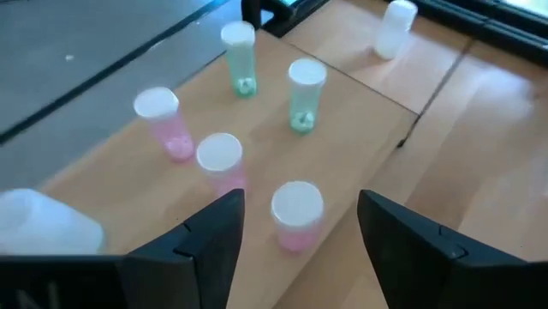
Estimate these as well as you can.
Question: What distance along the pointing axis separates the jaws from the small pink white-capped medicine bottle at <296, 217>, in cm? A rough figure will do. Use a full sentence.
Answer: The forward distance from the fingertips along the tool axis to the small pink white-capped medicine bottle at <296, 217> is 2 centimeters.

